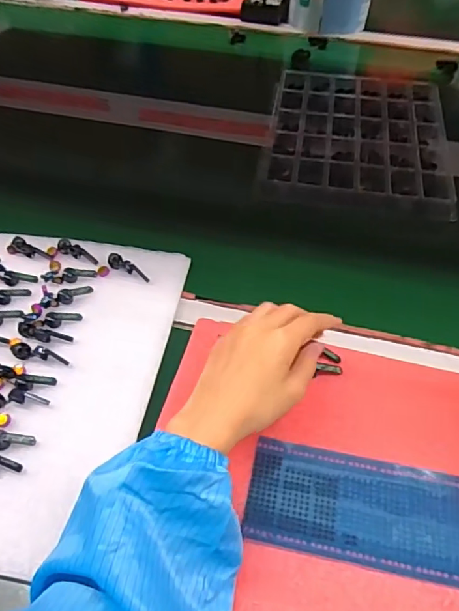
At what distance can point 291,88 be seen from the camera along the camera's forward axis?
32.00 inches

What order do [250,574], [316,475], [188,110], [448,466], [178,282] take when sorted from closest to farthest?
[250,574] < [316,475] < [448,466] < [178,282] < [188,110]

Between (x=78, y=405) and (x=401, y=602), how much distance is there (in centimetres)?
28.7

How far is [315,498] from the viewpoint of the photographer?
388 millimetres

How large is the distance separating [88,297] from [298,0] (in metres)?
0.779

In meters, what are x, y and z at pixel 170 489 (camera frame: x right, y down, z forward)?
(-0.036, 0.113, 0.303)

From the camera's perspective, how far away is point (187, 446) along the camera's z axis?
32.4 centimetres

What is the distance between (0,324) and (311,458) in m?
0.317

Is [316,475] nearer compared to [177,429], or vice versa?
[177,429]

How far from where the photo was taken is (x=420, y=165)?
677 mm

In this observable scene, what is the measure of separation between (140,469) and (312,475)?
16.2cm

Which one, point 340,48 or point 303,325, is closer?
point 303,325

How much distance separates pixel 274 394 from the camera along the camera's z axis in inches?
14.01

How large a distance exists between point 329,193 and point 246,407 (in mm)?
385

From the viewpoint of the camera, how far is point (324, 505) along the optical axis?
1.263 ft

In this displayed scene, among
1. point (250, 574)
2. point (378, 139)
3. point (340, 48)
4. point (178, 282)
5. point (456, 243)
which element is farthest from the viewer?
point (456, 243)

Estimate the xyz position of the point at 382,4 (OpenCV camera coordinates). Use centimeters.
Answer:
(36.6, -72.4, 130.6)

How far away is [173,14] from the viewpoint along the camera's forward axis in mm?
1035

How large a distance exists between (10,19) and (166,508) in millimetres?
1231

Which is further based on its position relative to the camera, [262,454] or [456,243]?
[456,243]

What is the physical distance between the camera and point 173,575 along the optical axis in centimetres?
30.2

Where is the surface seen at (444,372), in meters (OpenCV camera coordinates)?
(0.201, 0.064, 0.486)

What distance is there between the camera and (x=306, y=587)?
1.127ft
